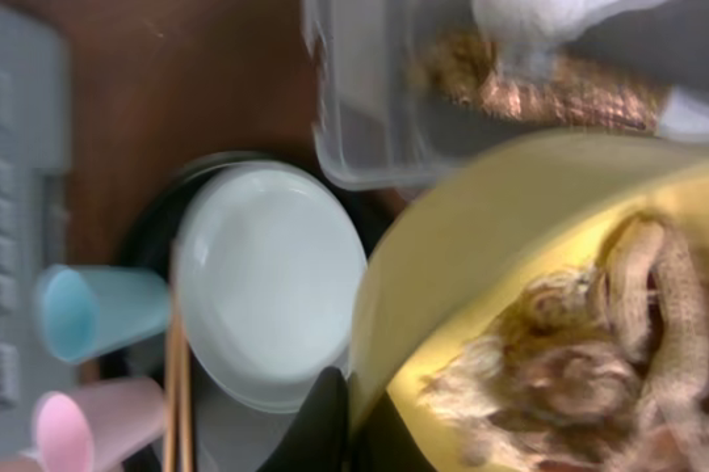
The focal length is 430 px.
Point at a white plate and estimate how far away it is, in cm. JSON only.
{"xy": [271, 268], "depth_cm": 34.1}
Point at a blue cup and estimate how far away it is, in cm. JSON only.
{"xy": [103, 303], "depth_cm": 33.9}
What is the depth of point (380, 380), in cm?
7.4
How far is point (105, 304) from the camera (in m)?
0.340
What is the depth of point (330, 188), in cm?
31.4
